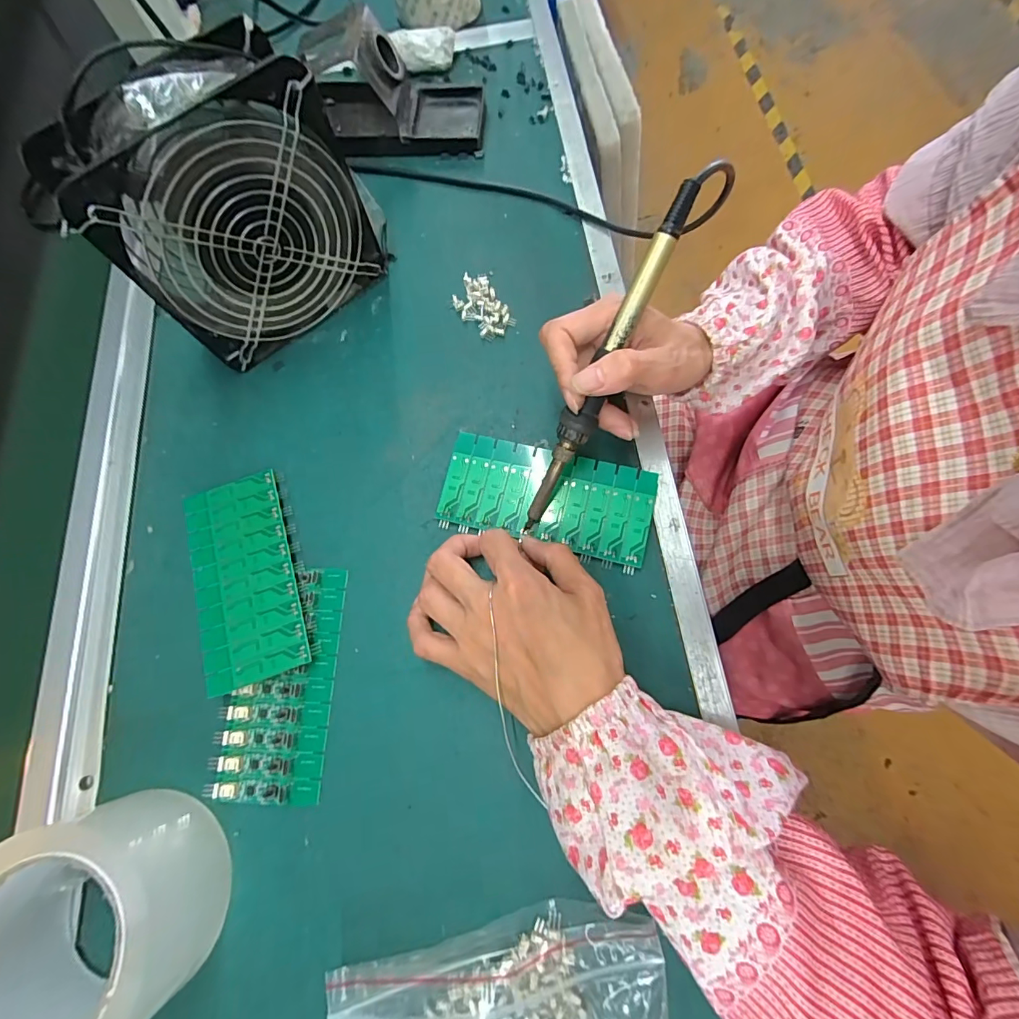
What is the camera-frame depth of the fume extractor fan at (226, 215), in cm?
29.9
